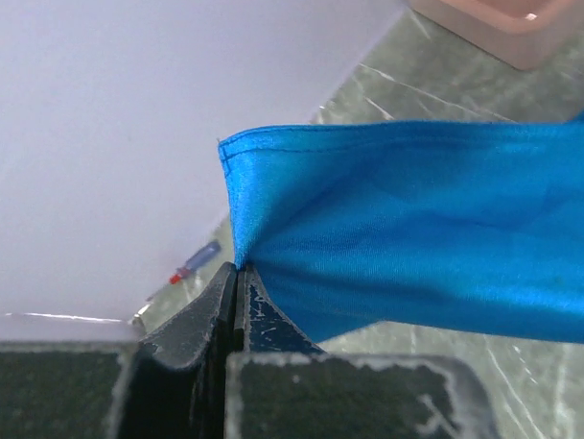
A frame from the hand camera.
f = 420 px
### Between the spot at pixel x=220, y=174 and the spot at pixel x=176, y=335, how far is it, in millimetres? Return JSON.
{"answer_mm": 514}

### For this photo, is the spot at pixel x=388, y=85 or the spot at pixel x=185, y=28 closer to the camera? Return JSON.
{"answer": "spot at pixel x=185, y=28"}

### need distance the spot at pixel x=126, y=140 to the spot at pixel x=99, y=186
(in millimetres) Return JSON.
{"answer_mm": 69}

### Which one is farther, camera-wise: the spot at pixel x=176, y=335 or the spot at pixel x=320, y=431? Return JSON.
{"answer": "spot at pixel x=176, y=335"}

